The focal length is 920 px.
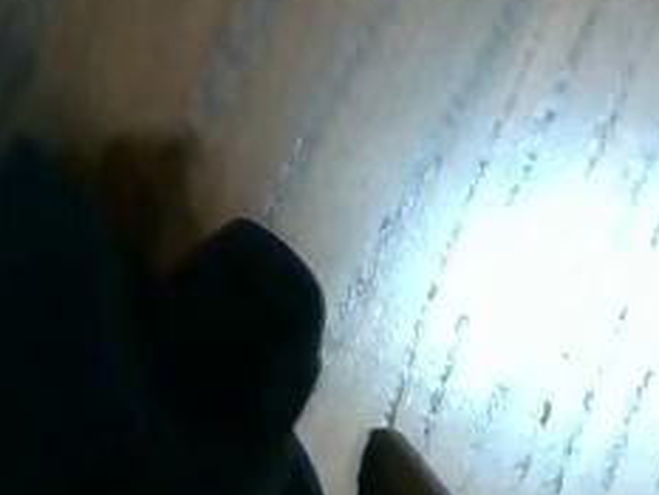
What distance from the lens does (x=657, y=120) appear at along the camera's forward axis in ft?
0.366

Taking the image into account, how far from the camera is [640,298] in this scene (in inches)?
4.72

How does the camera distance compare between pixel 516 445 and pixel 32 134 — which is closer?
pixel 32 134

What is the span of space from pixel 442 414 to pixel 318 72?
0.048m

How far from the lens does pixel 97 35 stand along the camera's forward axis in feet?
0.323

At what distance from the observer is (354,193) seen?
0.109 meters

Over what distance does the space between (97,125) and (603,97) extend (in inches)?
2.32

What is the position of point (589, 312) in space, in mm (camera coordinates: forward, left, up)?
(120, -32, -8)

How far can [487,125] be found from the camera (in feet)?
0.357

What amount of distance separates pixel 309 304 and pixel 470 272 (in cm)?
2.1

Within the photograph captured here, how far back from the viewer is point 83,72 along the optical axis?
100 mm

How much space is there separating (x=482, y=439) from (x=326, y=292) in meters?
0.030

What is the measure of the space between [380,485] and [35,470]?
0.043 m

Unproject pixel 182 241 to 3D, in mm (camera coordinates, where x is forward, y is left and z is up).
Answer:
(109, 18, 1)

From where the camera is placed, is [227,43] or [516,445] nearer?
[227,43]

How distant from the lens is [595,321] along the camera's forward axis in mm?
120

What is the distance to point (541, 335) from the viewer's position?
0.393ft

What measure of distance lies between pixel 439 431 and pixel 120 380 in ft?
0.143

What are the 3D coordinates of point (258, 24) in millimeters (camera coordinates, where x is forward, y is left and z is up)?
(101, 8, 25)

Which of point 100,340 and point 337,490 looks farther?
point 337,490

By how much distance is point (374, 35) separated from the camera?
4.05 inches
